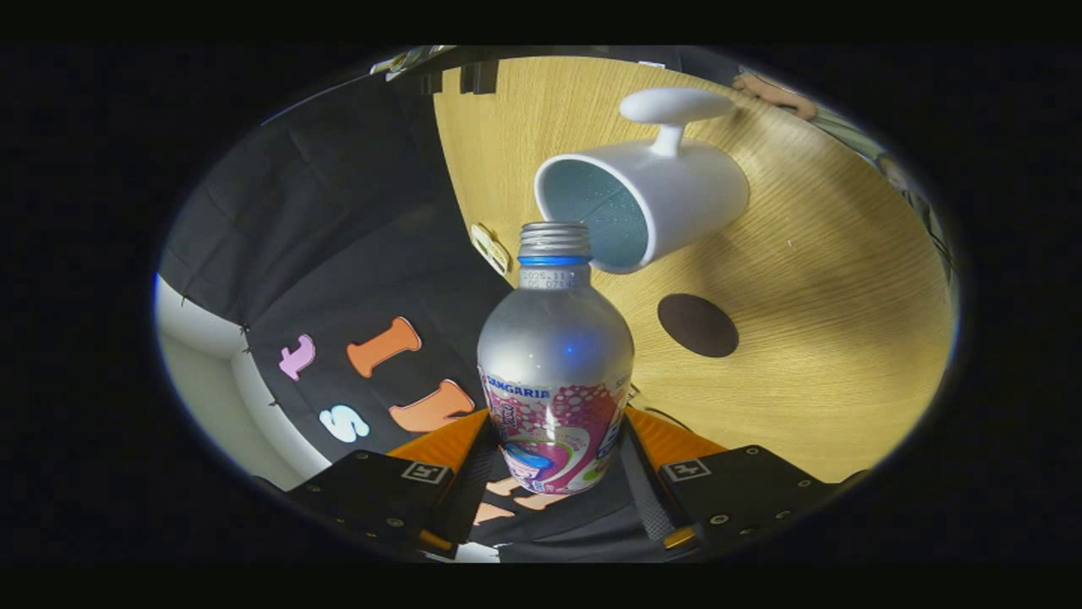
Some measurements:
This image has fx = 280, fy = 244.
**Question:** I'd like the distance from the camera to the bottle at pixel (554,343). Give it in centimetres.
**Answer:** 8.9

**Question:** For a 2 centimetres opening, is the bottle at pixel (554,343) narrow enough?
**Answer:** no

